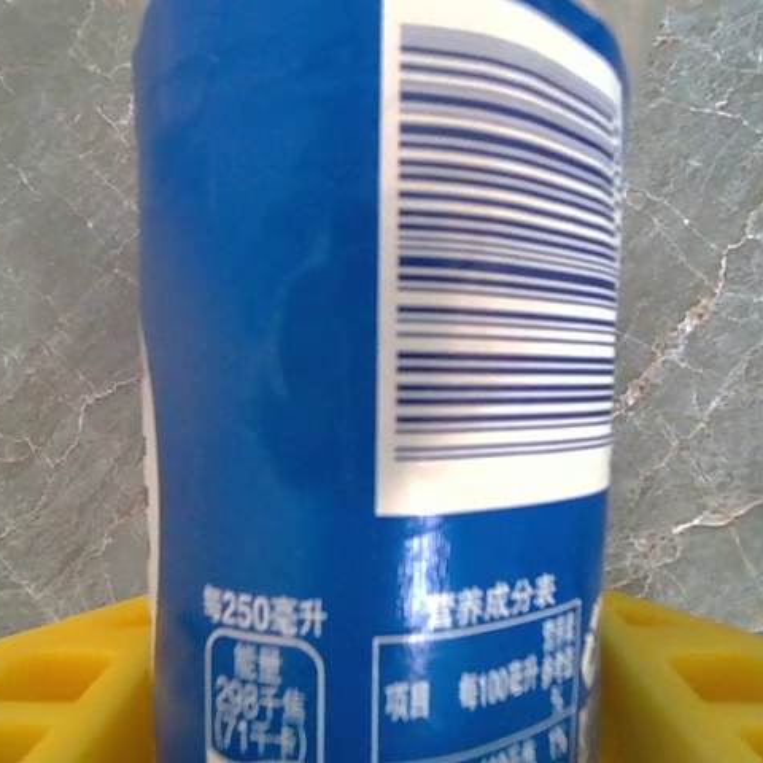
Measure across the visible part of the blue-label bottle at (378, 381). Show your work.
True size ≈ 4.8 cm
Opposite edges: (143, 381), (614, 381)
Size in pixels = 614 - 143 = 471 px
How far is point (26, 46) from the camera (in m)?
0.137
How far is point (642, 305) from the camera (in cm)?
11.2
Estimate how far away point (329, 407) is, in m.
0.053
